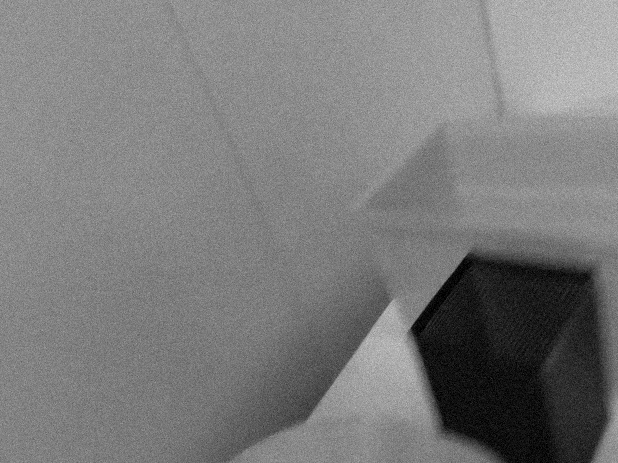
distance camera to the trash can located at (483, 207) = 50 cm
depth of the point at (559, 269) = 31 cm
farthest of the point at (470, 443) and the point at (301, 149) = the point at (301, 149)
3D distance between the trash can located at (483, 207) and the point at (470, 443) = 22 cm
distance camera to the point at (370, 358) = 47 cm
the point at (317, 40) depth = 48 cm
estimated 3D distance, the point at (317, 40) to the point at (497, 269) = 25 cm
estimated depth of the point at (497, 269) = 34 cm
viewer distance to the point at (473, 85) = 68 cm
